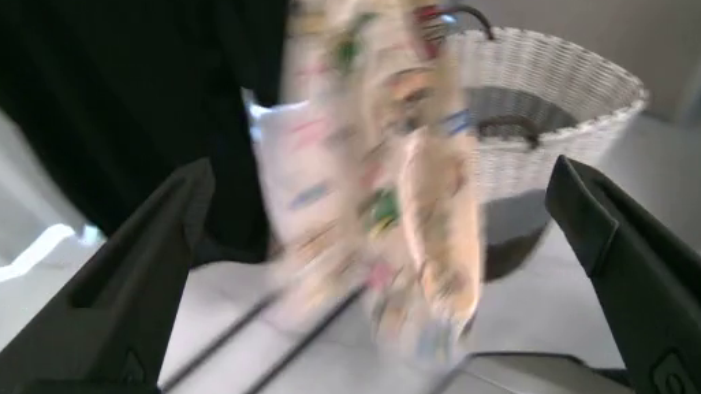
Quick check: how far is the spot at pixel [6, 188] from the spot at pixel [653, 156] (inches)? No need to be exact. 70 inches
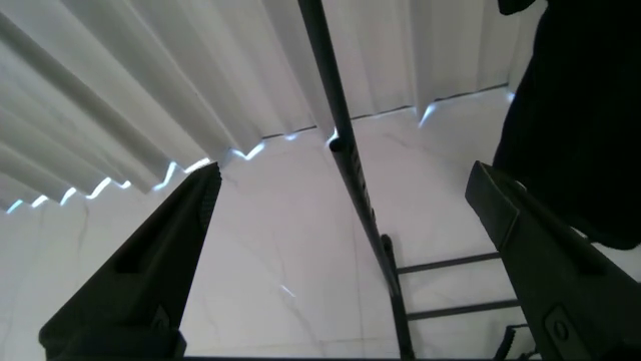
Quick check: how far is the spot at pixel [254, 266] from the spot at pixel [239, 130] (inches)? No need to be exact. 23 inches
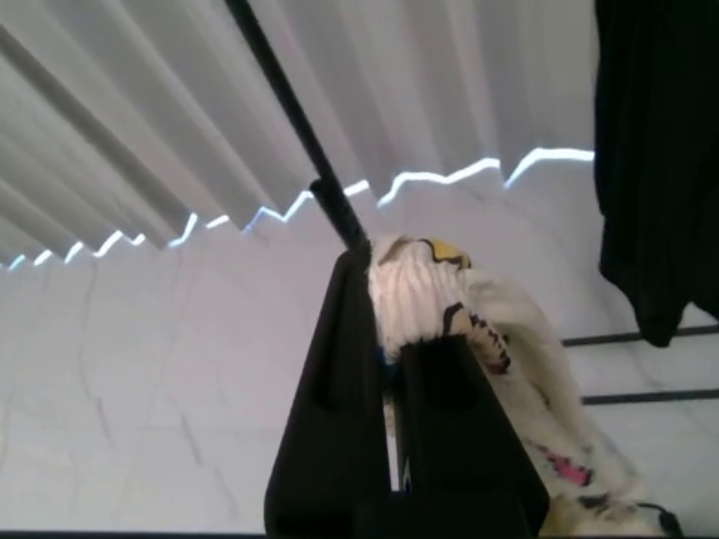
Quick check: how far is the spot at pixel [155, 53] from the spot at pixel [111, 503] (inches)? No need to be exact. 51 inches
